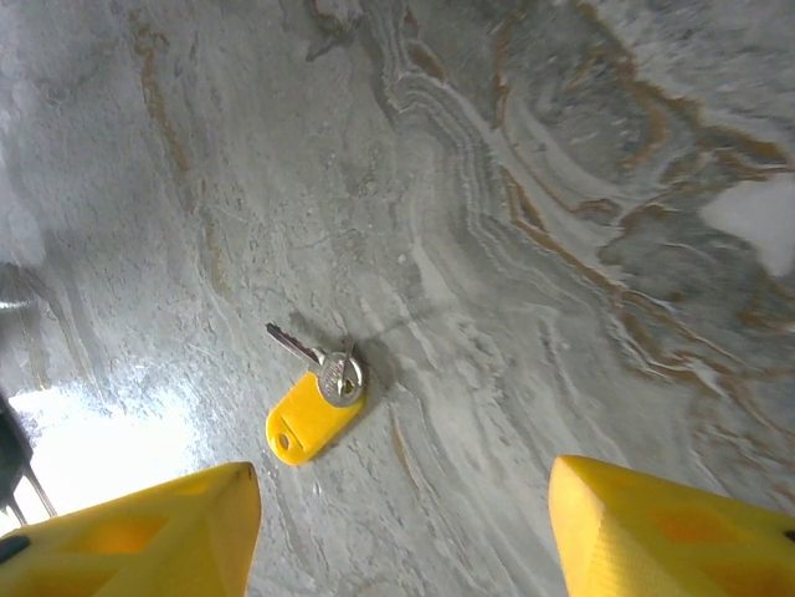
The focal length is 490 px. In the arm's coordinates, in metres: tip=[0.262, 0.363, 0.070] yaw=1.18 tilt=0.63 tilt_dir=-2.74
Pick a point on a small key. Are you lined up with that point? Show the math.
Small key: pixel (317, 403)
Going straight down, the gripper lands at: (485, 419)
Error right in the image ≈ -0.057 m
Error up in the image ≈ 0.000 m
Image right, in the arm's axes = (cos(yaw), sin(yaw)) = (cos(1.18), sin(1.18)) = (0.381, 0.925)
Image up, in the arm's axes = (-sin(yaw), cos(yaw)) = (-0.925, 0.381)
Move = error right · image right + error up · image up = -0.057 · (0.381, 0.925) + 0.000 · (-0.925, 0.381) = (-0.022, -0.053) m
Goal = tip + move = (0.262, 0.363) + (-0.022, -0.053) = (0.240, 0.310) m
Length of the move = √((-0.022)² + (-0.053)²) = 0.057 m
Lined up (within 0.02 m)? 0.057 ≥ 0.02, so no
